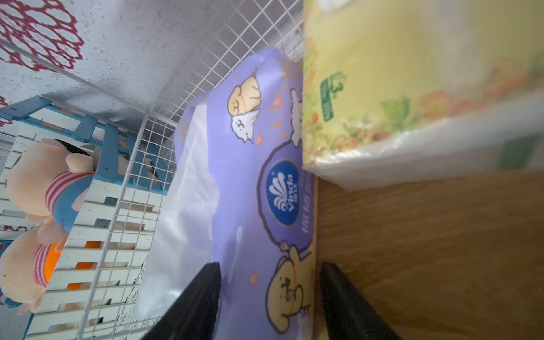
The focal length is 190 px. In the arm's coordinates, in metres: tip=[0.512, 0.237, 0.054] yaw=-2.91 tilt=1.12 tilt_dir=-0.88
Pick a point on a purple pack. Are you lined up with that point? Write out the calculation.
Purple pack: at (263, 222)
Where the gripper would land if lowered vertically: (270, 275)
Error right in the image ≈ 0.015 m, after correcting for the viewing angle (in raw pixels, the point is left of the landing spot)
Error up in the image ≈ 0.019 m
Image right, in the arm's axes = (cos(yaw), sin(yaw)) = (cos(-2.91), sin(-2.91)) = (-0.973, -0.230)
Image up, in the arm's axes = (-sin(yaw), cos(yaw)) = (0.230, -0.973)
Move = error right * image right + error up * image up = 0.015 * (-0.973, -0.230) + 0.019 * (0.230, -0.973) = (-0.010, -0.022) m
Goal = tip + move = (0.512, 0.237) + (-0.010, -0.022) = (0.502, 0.215) m
Length of the move = sqrt((-0.010)^2 + (-0.022)^2) = 0.024 m
Lined up (within 0.02 m)? 0.024 >= 0.02, so no
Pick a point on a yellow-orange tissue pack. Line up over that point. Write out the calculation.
Yellow-orange tissue pack: at (424, 101)
Where the gripper would land if lowered vertically: (270, 275)
Error right in the image ≈ 0.077 m
Error up in the image ≈ 0.039 m
Image right, in the arm's axes = (cos(yaw), sin(yaw)) = (cos(-2.91), sin(-2.91)) = (-0.973, -0.230)
Image up, in the arm's axes = (-sin(yaw), cos(yaw)) = (0.230, -0.973)
Move = error right * image right + error up * image up = 0.077 * (-0.973, -0.230) + 0.039 * (0.230, -0.973) = (-0.066, -0.056) m
Goal = tip + move = (0.512, 0.237) + (-0.066, -0.056) = (0.446, 0.181) m
Length of the move = sqrt((-0.066)^2 + (-0.056)^2) = 0.087 m
Already lined up (within 0.02 m)? 0.087 >= 0.02, so no
